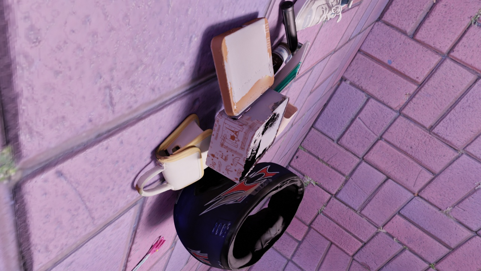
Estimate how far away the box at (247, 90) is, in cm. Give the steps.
Endpoints: (251, 20), (244, 177)
True span ≈ 28.8 cm
Span in pixels = √((251 − 244)² + (177 − 20)²) = 157 px
Focal length ≈ 340 px
Depth = focal length × true span ÷ span in pixels = 340 × 28.8 ÷ 157 = 62.4 cm
